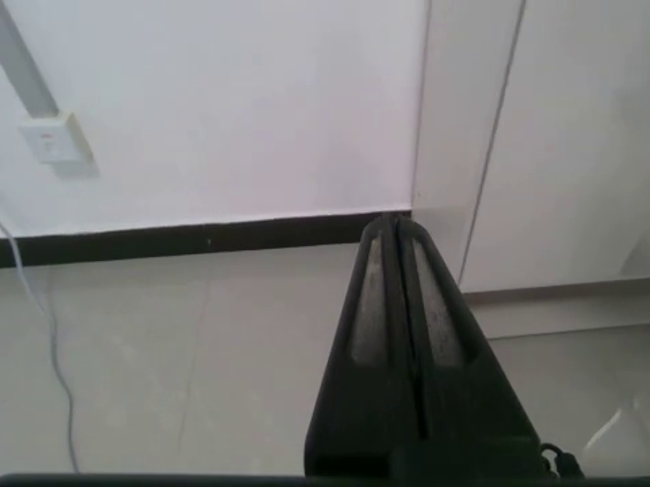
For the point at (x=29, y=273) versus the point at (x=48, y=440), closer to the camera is the point at (x=48, y=440).
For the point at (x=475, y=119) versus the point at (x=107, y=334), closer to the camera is the point at (x=475, y=119).
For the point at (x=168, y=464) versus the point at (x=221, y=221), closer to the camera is the point at (x=168, y=464).
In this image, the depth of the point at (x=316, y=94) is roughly 750 mm.
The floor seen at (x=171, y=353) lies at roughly 806 mm from the camera.
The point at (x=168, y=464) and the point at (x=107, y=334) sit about 283 mm from each other.
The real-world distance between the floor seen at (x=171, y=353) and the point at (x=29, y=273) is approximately 374 mm.
